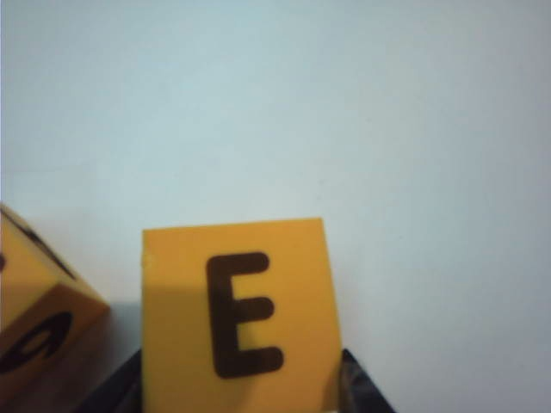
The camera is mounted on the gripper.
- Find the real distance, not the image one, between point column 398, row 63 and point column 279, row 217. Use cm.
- 10.5 cm
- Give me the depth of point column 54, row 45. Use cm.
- 17.3 cm
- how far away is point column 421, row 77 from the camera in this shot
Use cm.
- 19.9 cm
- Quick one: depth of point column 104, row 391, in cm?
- 8.0 cm
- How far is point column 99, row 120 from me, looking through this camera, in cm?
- 16.3 cm
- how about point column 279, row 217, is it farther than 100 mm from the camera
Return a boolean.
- true
